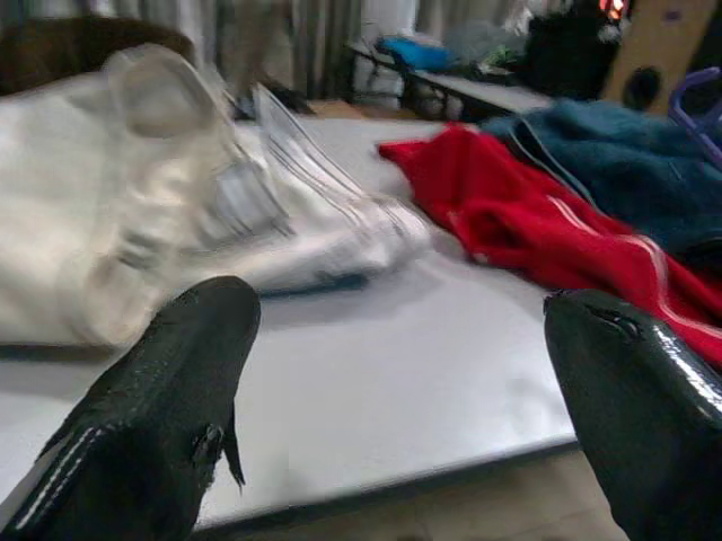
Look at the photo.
How far is the surface at (684, 356) from me, looking through this camera (centimetres)? Answer in a sentence. It's about 7 centimetres away.
How far is the surface at (211, 254) from me, looking through this camera (centimetres)? Answer in a sentence. It's about 28 centimetres away.
How far is the surface at (122, 390) from me, looking through this camera (centimetres)? Answer in a sentence. It's about 6 centimetres away.
How far is the surface at (354, 308) from me, looking through this camera (centimetres)? Answer in a sentence. It's about 32 centimetres away.
How far is the surface at (36, 427) from me, looking through this camera (centimetres)? Answer in a sentence. It's about 21 centimetres away.
How far is the surface at (533, 460) from me, looking through this camera (centimetres)? Answer in a sentence. It's about 23 centimetres away.
Estimate how far from the lens the surface at (112, 307) is. In centimetres, please. Tell me briefly. About 23 centimetres.
